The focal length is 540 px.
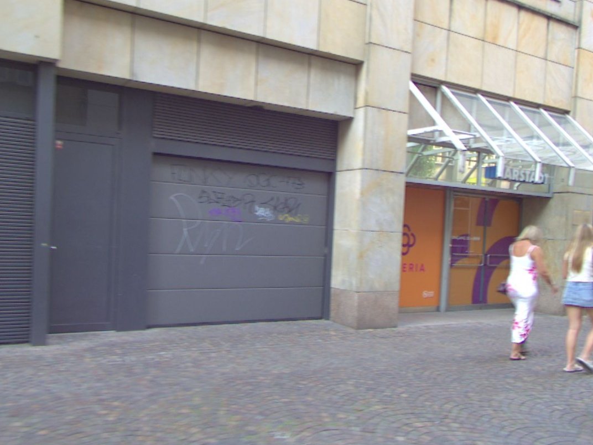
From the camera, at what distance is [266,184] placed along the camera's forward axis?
8358 mm

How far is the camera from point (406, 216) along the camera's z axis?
10.4 metres

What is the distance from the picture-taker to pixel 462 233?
11.3m

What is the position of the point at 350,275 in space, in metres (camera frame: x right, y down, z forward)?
(0.81, 0.79, 8.38)

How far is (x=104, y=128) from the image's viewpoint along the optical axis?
6.78 meters

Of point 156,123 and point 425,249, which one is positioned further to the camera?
point 425,249

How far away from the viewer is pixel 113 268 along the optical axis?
689cm

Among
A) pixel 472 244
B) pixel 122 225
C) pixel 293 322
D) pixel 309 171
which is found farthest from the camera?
pixel 472 244

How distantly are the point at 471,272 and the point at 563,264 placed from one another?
4781 millimetres

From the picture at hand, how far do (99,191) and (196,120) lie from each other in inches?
64.9

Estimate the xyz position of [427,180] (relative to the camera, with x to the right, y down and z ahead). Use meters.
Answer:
(2.23, -0.69, 9.68)

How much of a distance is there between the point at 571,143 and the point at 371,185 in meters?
4.22

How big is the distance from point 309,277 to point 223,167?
2.25 meters

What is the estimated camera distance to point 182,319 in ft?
24.8

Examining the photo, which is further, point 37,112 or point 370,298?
point 370,298

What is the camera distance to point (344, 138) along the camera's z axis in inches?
340

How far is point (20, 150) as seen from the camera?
594 centimetres

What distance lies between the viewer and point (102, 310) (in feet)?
22.3

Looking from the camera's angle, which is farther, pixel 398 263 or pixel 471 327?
pixel 398 263

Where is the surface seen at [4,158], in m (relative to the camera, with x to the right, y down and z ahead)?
(-3.25, -0.69, 5.82)

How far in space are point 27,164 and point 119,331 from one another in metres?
2.29

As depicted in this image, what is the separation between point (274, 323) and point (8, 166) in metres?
4.14

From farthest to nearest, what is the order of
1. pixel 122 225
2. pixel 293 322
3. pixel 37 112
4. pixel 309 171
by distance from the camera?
pixel 309 171 → pixel 293 322 → pixel 122 225 → pixel 37 112
